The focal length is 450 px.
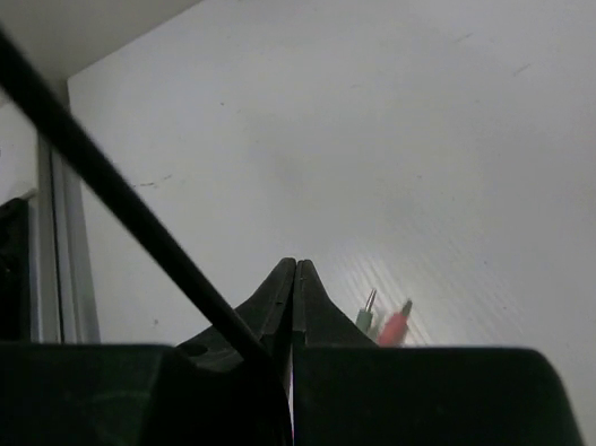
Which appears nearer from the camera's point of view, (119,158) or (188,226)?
(188,226)

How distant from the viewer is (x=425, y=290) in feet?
0.88

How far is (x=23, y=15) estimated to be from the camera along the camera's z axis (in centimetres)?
50.6

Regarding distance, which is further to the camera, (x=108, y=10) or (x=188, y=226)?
(x=108, y=10)

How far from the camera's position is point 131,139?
1.483 feet

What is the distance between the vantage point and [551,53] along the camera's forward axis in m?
0.33

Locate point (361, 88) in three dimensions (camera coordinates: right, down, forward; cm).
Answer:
(5.5, -11.7, 38.3)

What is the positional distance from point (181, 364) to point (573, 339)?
0.825 ft

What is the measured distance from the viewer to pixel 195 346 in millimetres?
77

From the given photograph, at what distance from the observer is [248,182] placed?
14.45 inches

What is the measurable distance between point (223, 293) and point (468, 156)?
0.20 m

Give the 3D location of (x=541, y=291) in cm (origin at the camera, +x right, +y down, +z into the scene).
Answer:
(13.8, 3.9, 24.6)

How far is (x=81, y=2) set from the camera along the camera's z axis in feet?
1.70

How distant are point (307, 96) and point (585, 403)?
307mm

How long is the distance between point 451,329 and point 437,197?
0.305ft

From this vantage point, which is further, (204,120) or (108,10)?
(108,10)

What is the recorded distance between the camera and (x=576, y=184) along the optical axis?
0.27 metres

